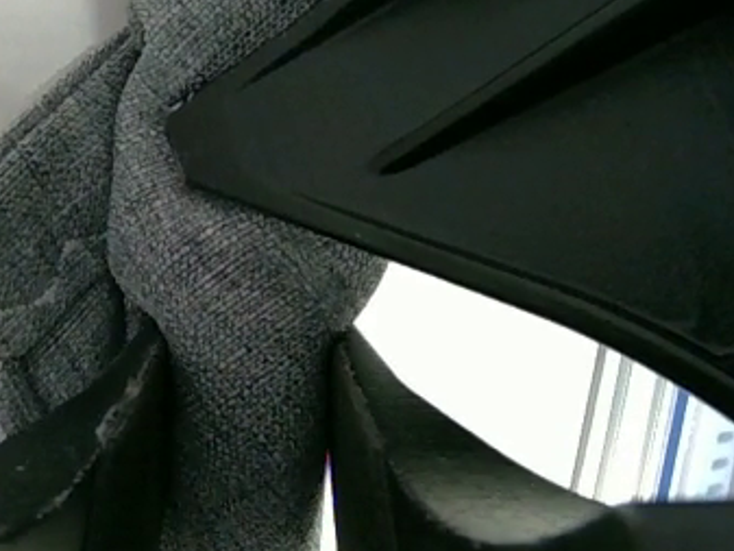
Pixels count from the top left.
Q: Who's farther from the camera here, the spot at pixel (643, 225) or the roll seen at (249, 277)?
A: roll seen at (249, 277)
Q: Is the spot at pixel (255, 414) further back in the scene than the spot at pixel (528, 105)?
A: Yes
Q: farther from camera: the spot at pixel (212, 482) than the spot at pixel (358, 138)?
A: Yes
